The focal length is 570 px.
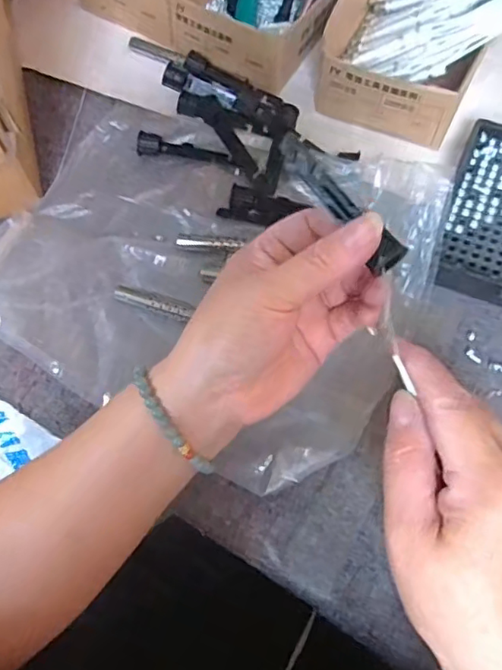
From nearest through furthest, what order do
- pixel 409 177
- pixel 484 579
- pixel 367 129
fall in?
pixel 484 579 → pixel 409 177 → pixel 367 129

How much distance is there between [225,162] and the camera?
43.9 centimetres

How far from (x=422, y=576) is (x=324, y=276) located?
124mm

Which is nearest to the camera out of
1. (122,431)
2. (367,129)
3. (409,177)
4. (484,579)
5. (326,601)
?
(484,579)

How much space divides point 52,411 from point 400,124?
1.069 ft

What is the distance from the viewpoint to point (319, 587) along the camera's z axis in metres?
0.32

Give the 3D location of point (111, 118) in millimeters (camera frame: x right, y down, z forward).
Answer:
(-115, -176, 457)

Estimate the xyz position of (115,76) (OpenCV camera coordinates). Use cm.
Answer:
(-11.7, -22.1, 47.9)

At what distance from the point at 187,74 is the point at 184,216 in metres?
0.12

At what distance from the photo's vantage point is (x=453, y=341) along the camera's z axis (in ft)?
1.26

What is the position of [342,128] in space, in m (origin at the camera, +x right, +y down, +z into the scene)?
(0.071, -0.163, 0.456)

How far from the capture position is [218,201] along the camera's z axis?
426 millimetres

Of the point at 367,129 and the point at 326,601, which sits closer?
the point at 326,601

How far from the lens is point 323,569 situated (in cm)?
32.6

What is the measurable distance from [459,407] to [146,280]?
241 mm

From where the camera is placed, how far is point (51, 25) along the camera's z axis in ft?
1.69

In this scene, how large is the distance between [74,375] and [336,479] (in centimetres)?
18.0

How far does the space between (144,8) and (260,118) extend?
0.15 m

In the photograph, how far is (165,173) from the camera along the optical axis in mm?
437

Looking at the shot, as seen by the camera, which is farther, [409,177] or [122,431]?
[409,177]

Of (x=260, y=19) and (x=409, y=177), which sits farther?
(x=260, y=19)

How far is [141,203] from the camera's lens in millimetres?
422

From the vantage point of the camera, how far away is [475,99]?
473 mm
